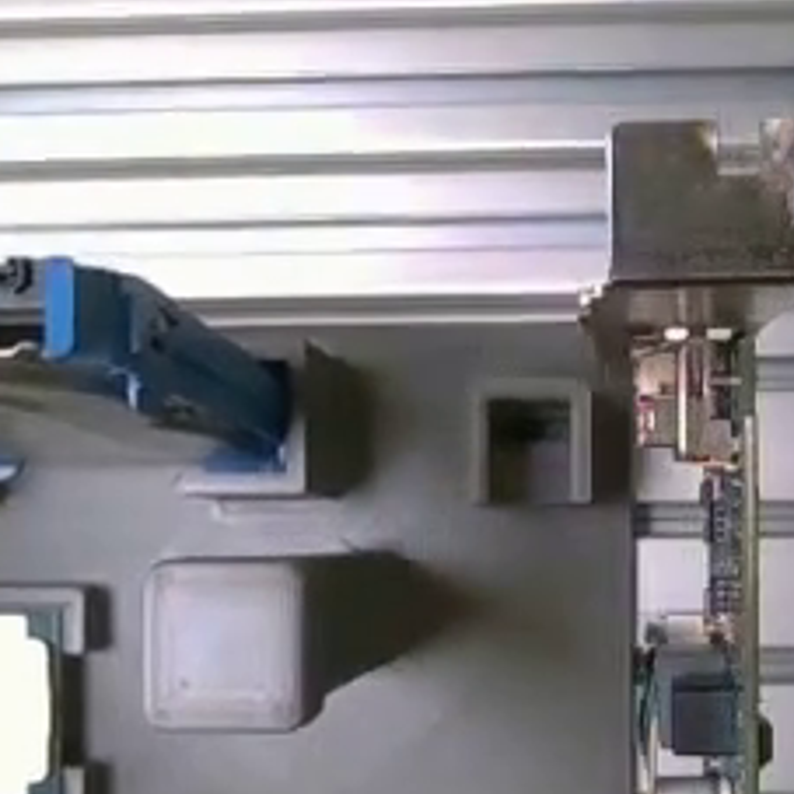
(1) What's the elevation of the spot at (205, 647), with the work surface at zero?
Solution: 14.6 centimetres
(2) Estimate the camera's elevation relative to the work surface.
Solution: 37.3 centimetres
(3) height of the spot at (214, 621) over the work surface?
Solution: 14.6 centimetres
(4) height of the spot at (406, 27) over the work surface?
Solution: 0.0 centimetres
